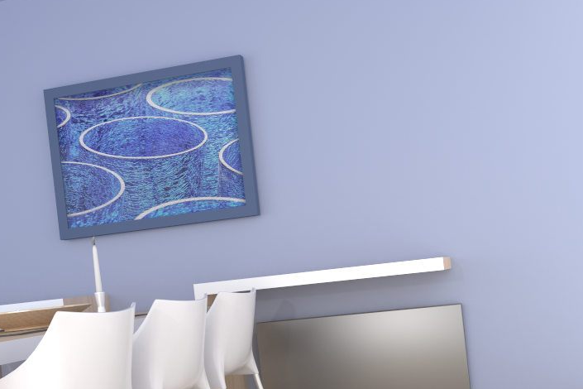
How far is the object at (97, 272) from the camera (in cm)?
292.3
